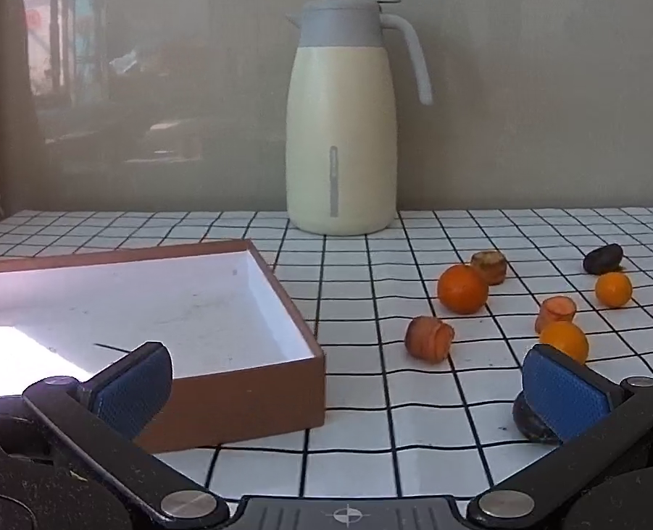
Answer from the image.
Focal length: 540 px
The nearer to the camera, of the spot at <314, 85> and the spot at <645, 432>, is the spot at <645, 432>.
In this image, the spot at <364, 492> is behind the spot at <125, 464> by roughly 17.5 centimeters.
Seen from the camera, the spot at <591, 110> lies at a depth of 68.6 centimeters.
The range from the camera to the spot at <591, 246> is 56.4 centimeters.
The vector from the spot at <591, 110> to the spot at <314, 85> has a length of 41.0 centimeters.
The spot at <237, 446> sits 28.0 centimeters from the camera.
